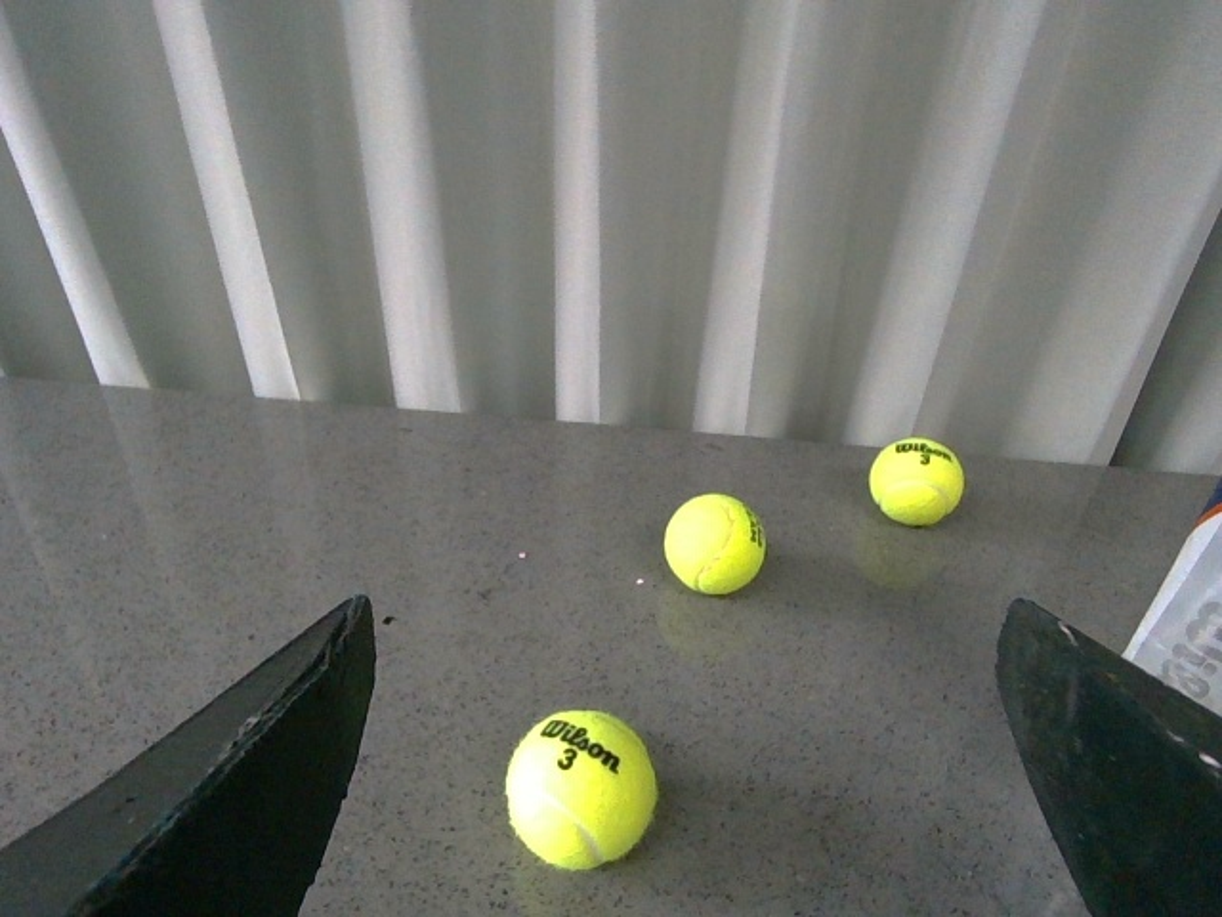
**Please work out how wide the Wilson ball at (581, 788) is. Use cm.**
6.8 centimetres

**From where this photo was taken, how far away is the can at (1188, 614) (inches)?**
12.1 inches

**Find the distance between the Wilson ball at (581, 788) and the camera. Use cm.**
32.1 centimetres

